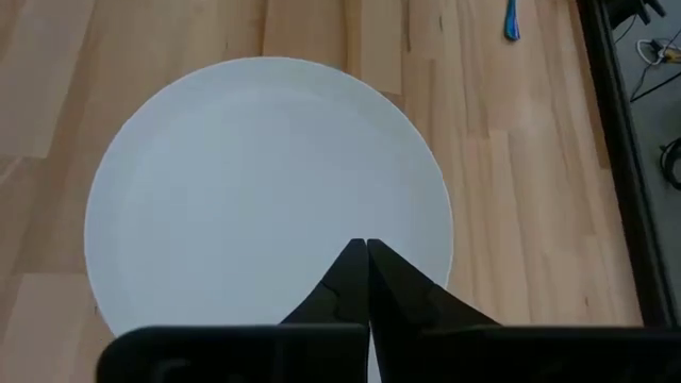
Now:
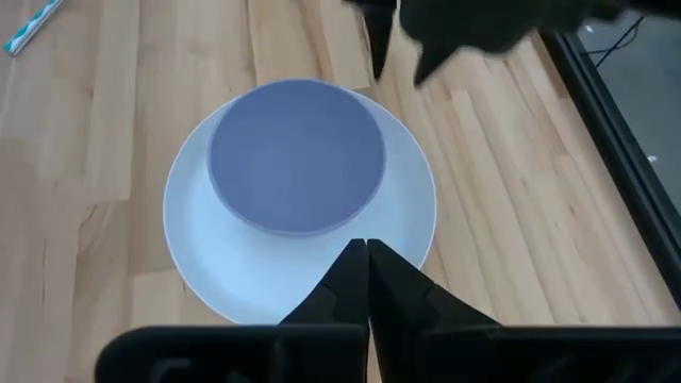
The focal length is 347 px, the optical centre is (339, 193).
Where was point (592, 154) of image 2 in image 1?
[618, 242]
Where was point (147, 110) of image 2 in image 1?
[104, 42]
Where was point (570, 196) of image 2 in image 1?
[589, 285]
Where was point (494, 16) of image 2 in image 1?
moved
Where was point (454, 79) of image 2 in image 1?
[496, 116]
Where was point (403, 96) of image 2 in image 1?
[437, 117]
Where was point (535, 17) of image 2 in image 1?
moved
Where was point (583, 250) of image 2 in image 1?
hidden
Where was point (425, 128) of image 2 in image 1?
[452, 164]
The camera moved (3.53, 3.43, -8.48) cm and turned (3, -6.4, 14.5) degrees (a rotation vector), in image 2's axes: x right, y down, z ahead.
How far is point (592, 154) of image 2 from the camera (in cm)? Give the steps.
Match in image 1: (618, 242)
Lens distortion: small
Without the rotation = (618, 242) rotated by (-3, 6.4, -14.5) degrees = (696, 182)
Shift in x = 696 - 592 = 104 px
Pixels from centre = 696 - 339 = 357 px
Depth = (focal length * move right - pixels from centre * move ahead) / shift = (347 * 3.53 - 357 * (-8.48)) / 104 = (1224.91 - (-3027.36)) / 104 = 4252.27 / 104 = 40.9 cm
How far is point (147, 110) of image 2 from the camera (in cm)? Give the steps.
Match in image 1: (104, 42)
Lens distortion: small
Without the rotation = (104, 42) rotated by (-3, 6.4, -14.5) degrees = (135, 126)
Shift in y = 126 - 110 = 16 px
Pixels from centre = 126 - 193 = -67 px
Depth = (focal length * move down - pixels from centre * move ahead) / shift = (347 * 3.43 - (-67) * (-8.48)) / 16 = (1190.21 - 568.16) / 16 = 622.05 / 16 = 38.9 cm
